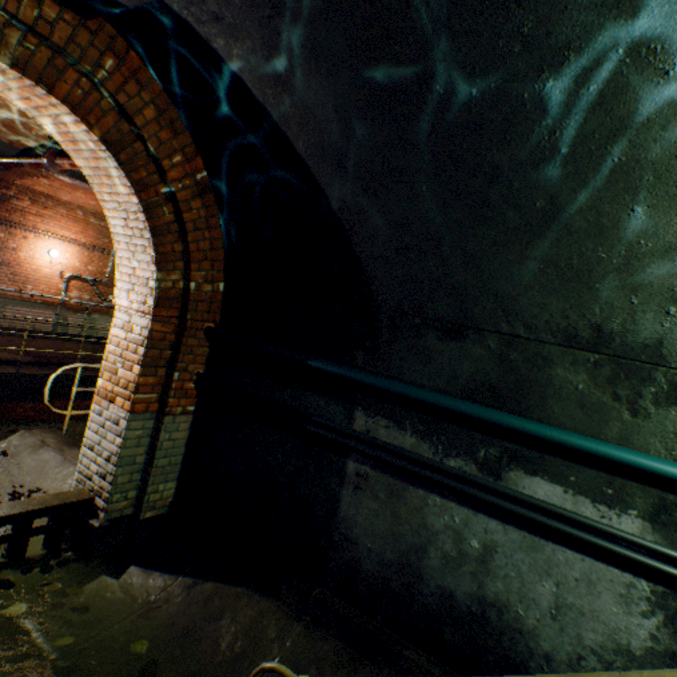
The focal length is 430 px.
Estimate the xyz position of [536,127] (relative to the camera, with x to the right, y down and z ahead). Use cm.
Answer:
(115, -123, 238)

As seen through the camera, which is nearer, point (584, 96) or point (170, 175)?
point (584, 96)

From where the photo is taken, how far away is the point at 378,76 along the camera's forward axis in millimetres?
2655

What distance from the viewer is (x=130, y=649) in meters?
3.53

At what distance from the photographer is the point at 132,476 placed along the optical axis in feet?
15.1

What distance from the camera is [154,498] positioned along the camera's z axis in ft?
15.4

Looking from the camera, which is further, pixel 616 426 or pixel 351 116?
pixel 351 116

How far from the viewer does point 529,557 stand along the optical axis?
2.94 meters

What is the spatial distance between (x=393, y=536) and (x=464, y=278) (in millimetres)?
2165

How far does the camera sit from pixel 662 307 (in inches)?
96.8

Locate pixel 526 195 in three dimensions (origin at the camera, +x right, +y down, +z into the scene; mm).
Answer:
(1218, -921, 2649)

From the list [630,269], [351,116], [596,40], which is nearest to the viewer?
[596,40]

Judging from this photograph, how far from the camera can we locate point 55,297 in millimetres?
12829

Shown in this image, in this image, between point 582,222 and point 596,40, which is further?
point 582,222

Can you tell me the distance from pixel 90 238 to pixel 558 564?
1445 cm

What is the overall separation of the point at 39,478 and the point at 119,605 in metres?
2.50

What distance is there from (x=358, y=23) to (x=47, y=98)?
250 cm

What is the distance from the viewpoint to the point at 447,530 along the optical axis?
328 cm

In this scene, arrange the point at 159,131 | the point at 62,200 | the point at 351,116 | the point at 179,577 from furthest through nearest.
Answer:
the point at 62,200 > the point at 179,577 > the point at 159,131 > the point at 351,116

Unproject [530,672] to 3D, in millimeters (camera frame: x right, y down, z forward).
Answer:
(1327, 2284, 2880)

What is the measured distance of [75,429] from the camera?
1193 centimetres

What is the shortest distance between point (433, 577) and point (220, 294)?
3.41 meters

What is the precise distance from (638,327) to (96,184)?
187 inches
